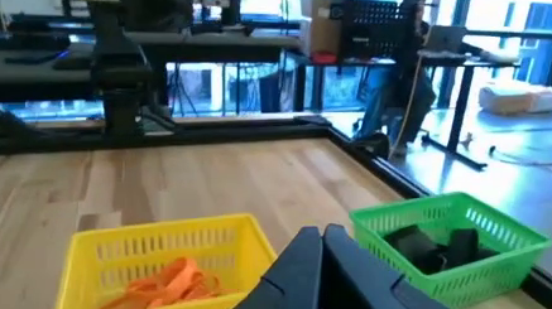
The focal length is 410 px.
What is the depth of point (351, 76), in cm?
378.8
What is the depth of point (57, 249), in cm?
40.6
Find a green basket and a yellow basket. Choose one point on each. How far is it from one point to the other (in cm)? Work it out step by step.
Green basket: pixel (470, 284), depth ≈ 35.2 cm
Yellow basket: pixel (119, 255), depth ≈ 34.5 cm
Offset in the image plane ≈ 30.1 cm
Depth offset = 35.2 − 34.5 = 0.7 cm
Total distance = √(offset in the image plane² + depth offset²) = √(30.1² + 0.7²) = 30.1 cm
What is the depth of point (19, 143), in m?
0.628
